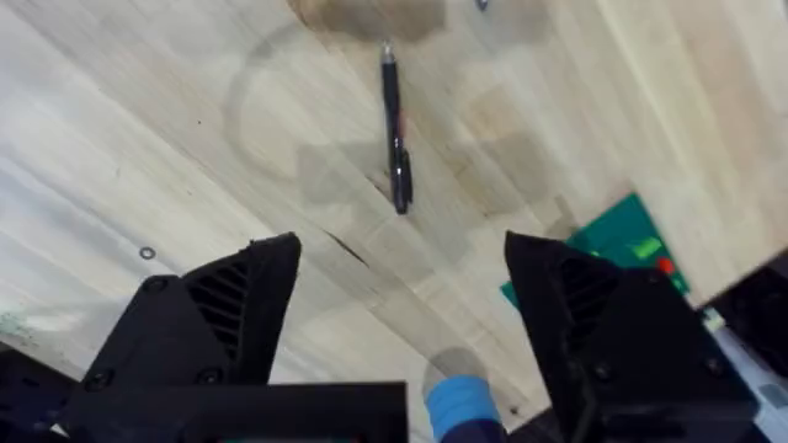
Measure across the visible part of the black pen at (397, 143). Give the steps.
Physical size ≈ 13.9 cm
Edges: (389, 42), (403, 215)
Apparent size = √((403 − 389)² + (215 − 42)²) = 174 px
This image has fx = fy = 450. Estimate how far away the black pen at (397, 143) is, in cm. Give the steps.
Depth = focal length × physical size / apparent size = 450 × 13.9 / 174 = 35.9 cm
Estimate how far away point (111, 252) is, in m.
0.370
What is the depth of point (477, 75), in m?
0.357
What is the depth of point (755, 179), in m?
0.449
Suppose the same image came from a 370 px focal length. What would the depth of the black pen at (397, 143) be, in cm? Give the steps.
Depth = focal length × physical size / apparent size = 370 × 13.9 / 174 = 29.6 cm
